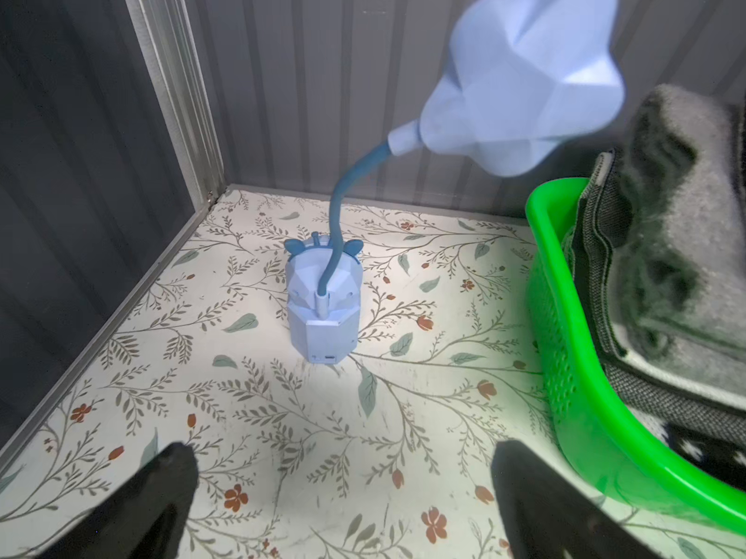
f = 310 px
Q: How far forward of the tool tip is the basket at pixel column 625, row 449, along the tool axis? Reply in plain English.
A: That'd be 3.2 cm.
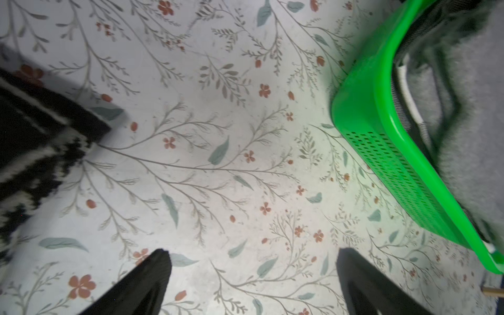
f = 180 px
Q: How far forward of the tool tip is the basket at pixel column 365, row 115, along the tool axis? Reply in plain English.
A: That'd be 13.2 cm.
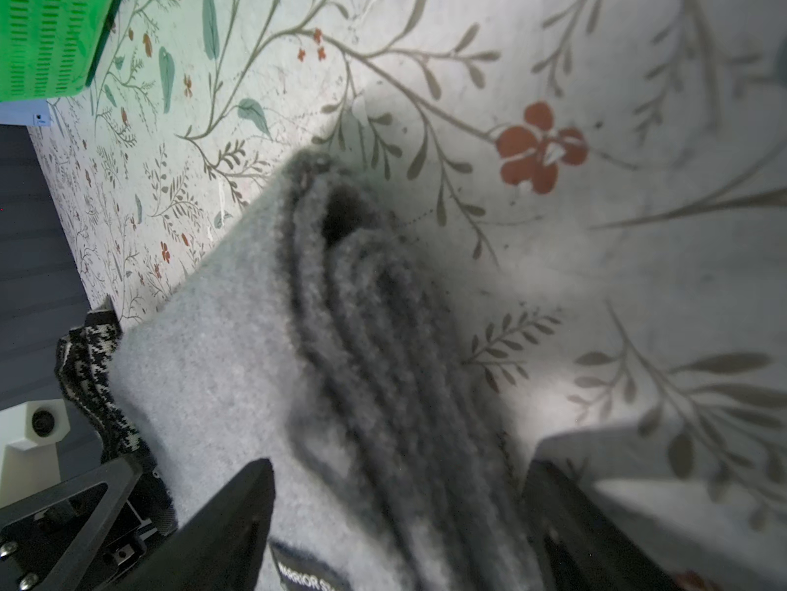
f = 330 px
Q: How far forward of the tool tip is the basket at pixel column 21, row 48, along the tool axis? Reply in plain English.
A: That'd be 17.5 cm.
